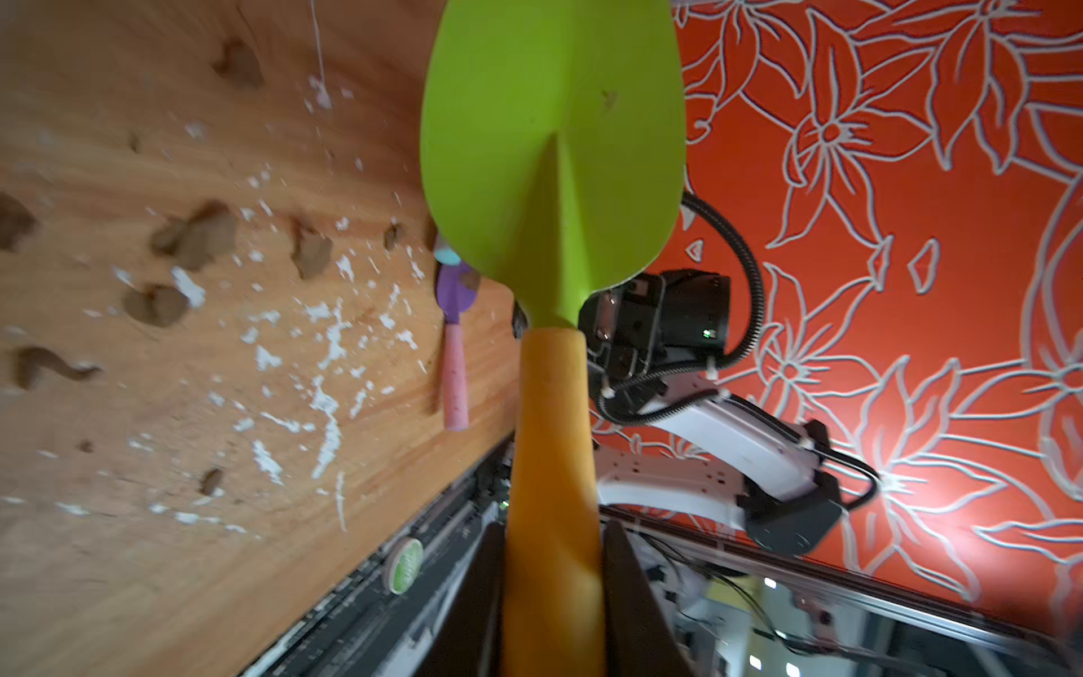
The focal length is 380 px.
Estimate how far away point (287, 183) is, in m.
0.234
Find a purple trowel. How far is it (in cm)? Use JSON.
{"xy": [457, 280], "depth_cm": 41.2}
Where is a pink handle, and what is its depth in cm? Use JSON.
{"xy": [457, 407], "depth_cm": 38.8}
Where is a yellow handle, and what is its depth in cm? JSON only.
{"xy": [554, 605], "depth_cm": 6.8}
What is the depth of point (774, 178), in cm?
69.5
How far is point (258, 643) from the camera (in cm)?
25.1
